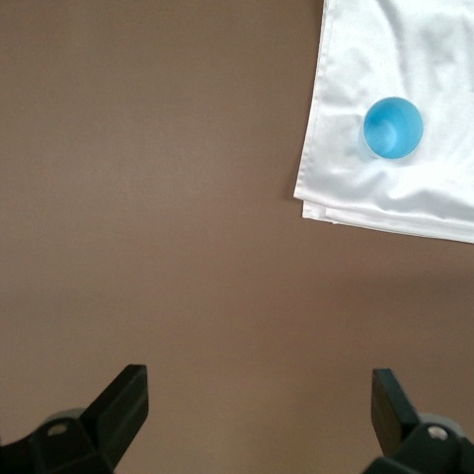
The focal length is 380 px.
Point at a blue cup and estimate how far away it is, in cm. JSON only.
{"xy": [392, 125], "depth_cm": 47.0}
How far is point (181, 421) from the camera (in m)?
0.612
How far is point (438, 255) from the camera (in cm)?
57.2
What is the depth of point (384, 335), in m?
0.589
